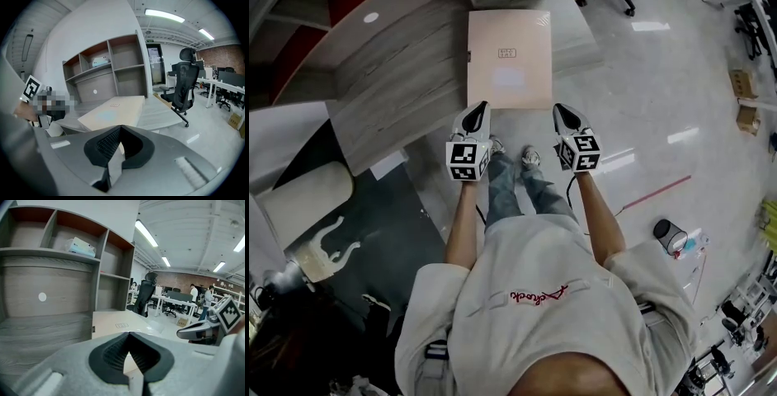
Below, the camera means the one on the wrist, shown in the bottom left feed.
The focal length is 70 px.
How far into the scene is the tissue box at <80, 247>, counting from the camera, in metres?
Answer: The tissue box at <80, 247> sits about 0.264 metres away.
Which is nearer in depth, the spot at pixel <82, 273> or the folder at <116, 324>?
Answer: The nearer one is the folder at <116, 324>.
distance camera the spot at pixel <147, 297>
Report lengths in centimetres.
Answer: It's roughly 123.5 centimetres from the lens.
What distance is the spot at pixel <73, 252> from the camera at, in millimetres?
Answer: Somewhere near 248 millimetres.
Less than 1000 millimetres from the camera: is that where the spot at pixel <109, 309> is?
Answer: Yes.
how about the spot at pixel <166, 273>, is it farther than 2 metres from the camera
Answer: Yes.
